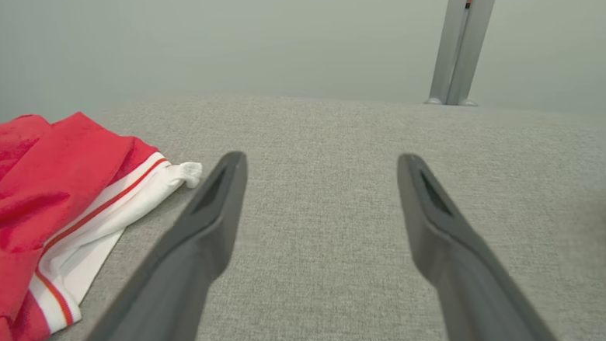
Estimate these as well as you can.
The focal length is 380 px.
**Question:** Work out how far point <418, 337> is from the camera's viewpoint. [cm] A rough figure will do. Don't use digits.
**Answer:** twenty centimetres

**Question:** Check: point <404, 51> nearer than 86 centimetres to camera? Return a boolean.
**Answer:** true

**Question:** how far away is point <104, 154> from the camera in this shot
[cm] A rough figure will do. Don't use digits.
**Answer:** twenty-seven centimetres

